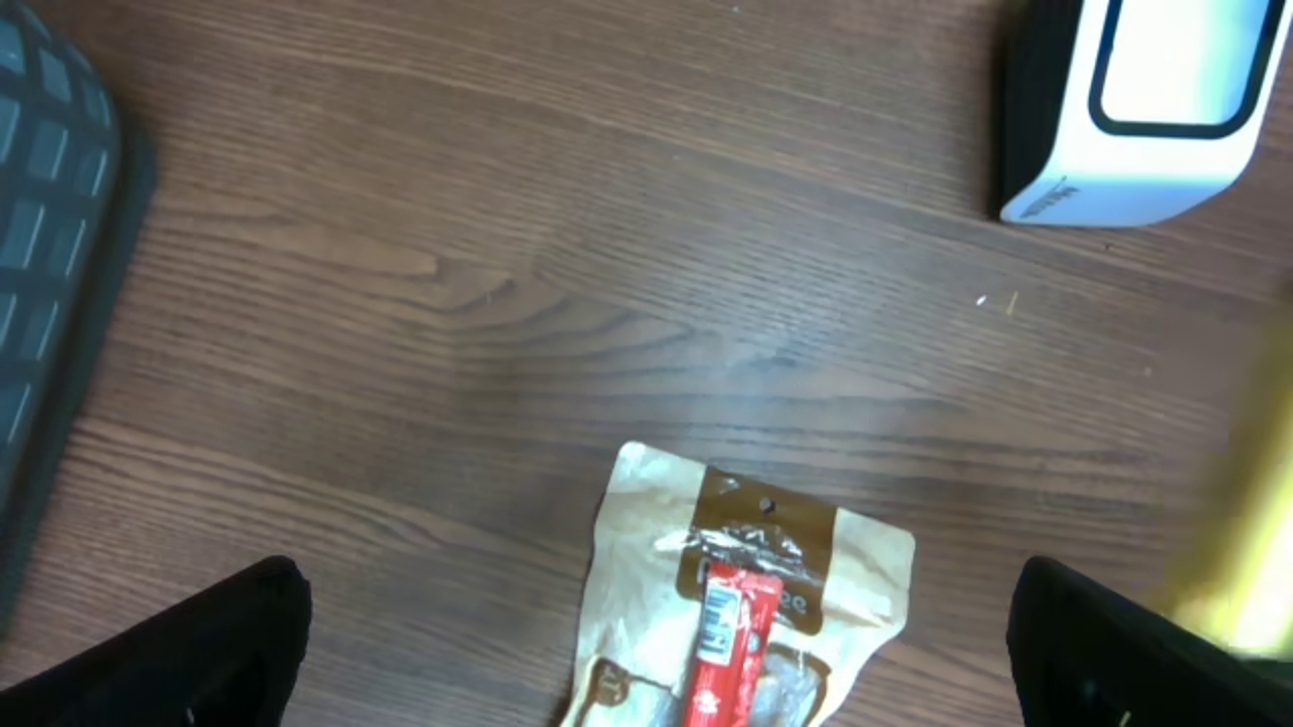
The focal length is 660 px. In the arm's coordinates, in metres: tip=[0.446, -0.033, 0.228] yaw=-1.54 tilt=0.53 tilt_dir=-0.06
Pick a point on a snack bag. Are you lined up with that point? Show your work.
Snack bag: at (702, 532)
Where the gripper would land: (621, 466)
Offset right in the image ≈ 0.038 m
Offset up in the image ≈ -0.030 m
Image right, in the arm's axes = (cos(yaw), sin(yaw)) = (cos(-1.54), sin(-1.54)) = (0.031, -1.000)
Image up, in the arm's axes = (-sin(yaw), cos(yaw)) = (1.000, 0.031)
Move = offset right × image right + offset up × image up = 0.038 × (0.031, -1.000) + (-0.030) × (1.000, 0.031) = (-0.029, -0.039) m
Goal = tip + move = (0.446, -0.033) + (-0.029, -0.039) = (0.417, -0.072) m
Distance to move = √((-0.029)² + (-0.039)²) = 0.049 m
Lined up (within 0.02 m)? 0.049 ≥ 0.02, so no
